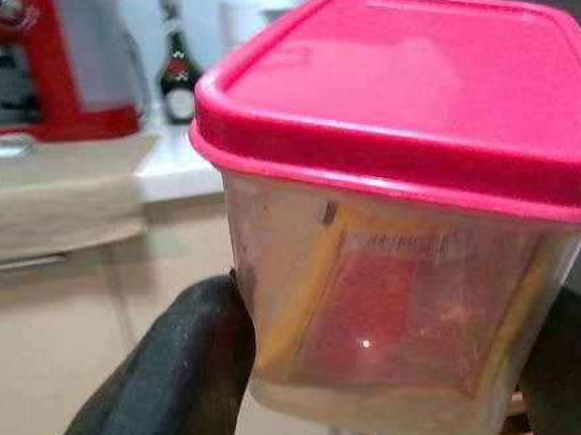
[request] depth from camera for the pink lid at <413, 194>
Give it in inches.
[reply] The pink lid at <413, 194> sits about 2.6 inches away.
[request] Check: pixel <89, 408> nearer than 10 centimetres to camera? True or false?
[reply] true
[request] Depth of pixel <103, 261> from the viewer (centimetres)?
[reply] Approximately 67.5 centimetres.
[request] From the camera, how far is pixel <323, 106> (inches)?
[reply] Estimated at 2.8 inches.
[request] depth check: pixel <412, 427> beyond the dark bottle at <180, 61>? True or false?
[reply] false
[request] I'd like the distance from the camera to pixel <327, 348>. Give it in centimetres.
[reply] Roughly 9.5 centimetres.
